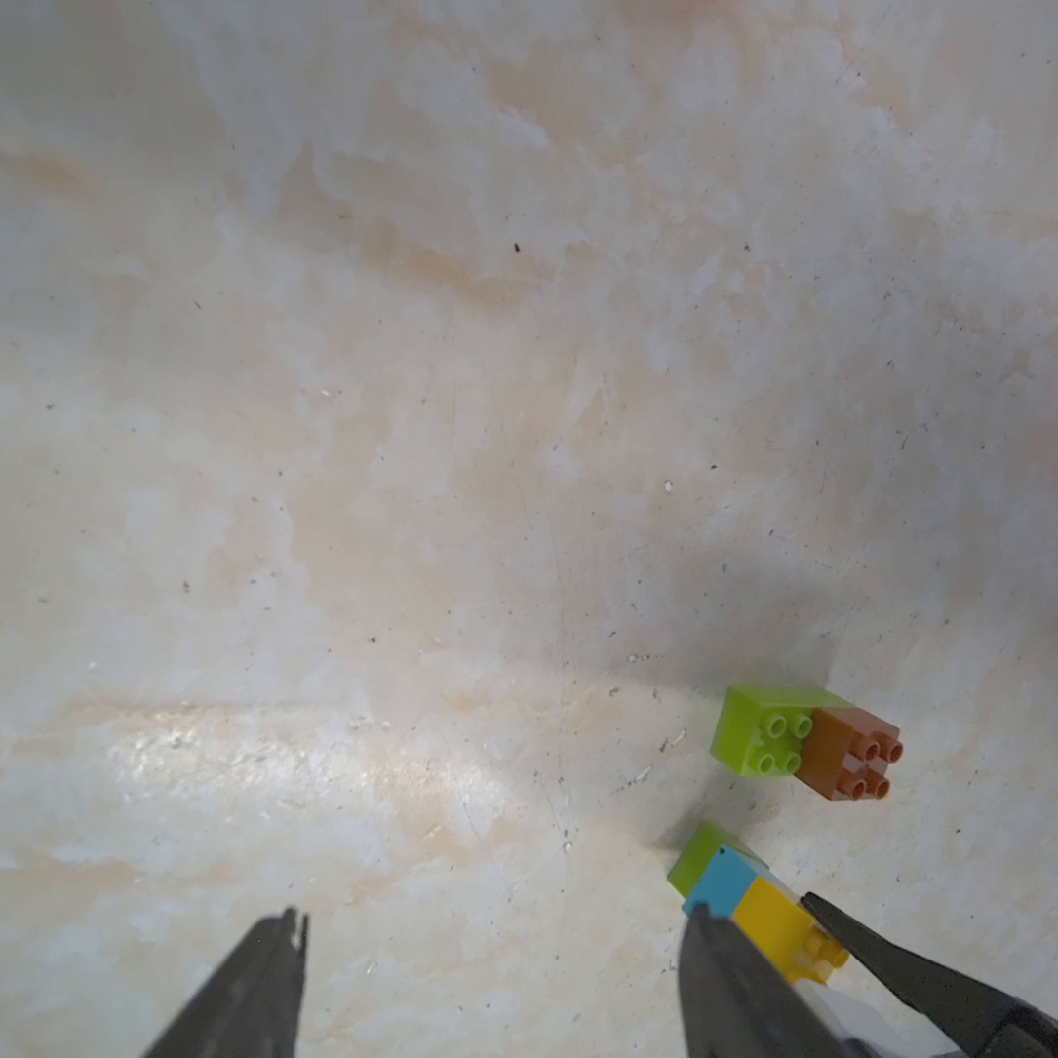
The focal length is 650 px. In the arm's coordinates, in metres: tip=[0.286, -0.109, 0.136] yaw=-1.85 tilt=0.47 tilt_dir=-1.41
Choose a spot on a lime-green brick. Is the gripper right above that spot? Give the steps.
Lime-green brick: pixel (698, 855)
Where the gripper would land: (305, 631)
Error right in the image ≈ 0.162 m
Error up in the image ≈ -0.123 m
Image right, in the arm's axes = (cos(yaw), sin(yaw)) = (cos(-1.85), sin(-1.85)) = (-0.276, -0.961)
Image up, in the arm's axes = (-sin(yaw), cos(yaw)) = (0.961, -0.276)
Move = error right × image right + error up × image up = 0.162 × (-0.276, -0.961) + (-0.123) × (0.961, -0.276) = (-0.163, -0.122) m
New position = tip + move = (0.286, -0.109) + (-0.163, -0.122) = (0.123, -0.231) m
Distance to move = √((-0.163)² + (-0.122)²) = 0.204 m
Lined up (within 0.02 m)? 0.204 ≥ 0.02, so no
